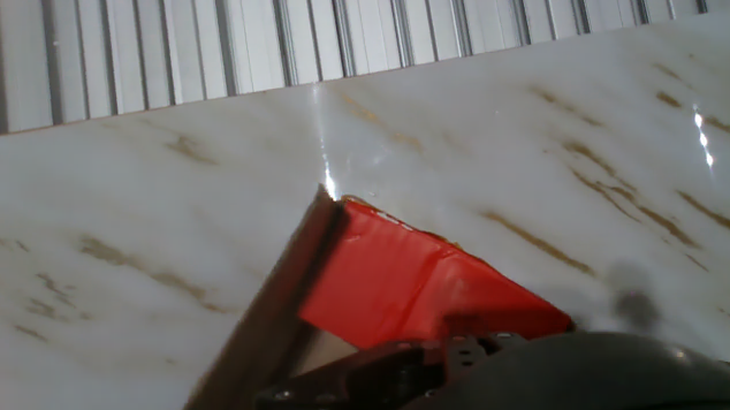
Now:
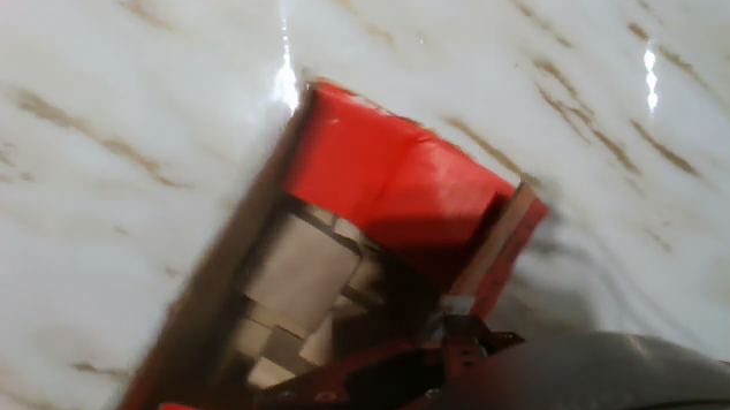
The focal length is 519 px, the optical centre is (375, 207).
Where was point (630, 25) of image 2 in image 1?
[660, 96]
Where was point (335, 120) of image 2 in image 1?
[356, 236]
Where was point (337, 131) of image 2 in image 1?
[361, 248]
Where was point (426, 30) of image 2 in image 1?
[450, 131]
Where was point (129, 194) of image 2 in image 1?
[179, 322]
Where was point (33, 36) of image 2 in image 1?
[90, 185]
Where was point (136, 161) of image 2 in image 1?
[185, 290]
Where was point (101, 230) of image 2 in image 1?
[155, 362]
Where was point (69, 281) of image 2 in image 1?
out of view
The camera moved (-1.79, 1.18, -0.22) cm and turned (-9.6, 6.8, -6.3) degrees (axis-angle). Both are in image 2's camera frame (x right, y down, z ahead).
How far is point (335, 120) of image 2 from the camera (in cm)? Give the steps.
Match in image 1: (356, 236)
Lens distortion: small
With the camera's turn undone = (356, 236) rotated by (9.6, -6.8, 6.3) degrees = (295, 143)
Parallax in x = 295 - 335 = -40 px
Pixels from centre = 295 - 375 = -80 px
Depth = (focal length · move right - pixels from centre · move ahead) / parallax = (519 · (-1.79) - (-80) · (-0.22)) / (-40) = (-929.01 - 17.6) / (-40) = -946.61 / (-40) = 23.7 cm
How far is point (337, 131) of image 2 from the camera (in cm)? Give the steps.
Match in image 1: (361, 248)
Lens distortion: small
With the camera's turn undone = (361, 248) rotated by (9.6, -6.8, 6.3) degrees = (299, 156)
Parallax in x = 299 - 337 = -38 px
Pixels from centre = 299 - 375 = -76 px
Depth = (focal length · move right - pixels from centre · move ahead) / parallax = (519 · (-1.79) - (-76) · (-0.22)) / (-38) = (-929.01 - 16.72) / (-38) = -945.73 / (-38) = 24.9 cm
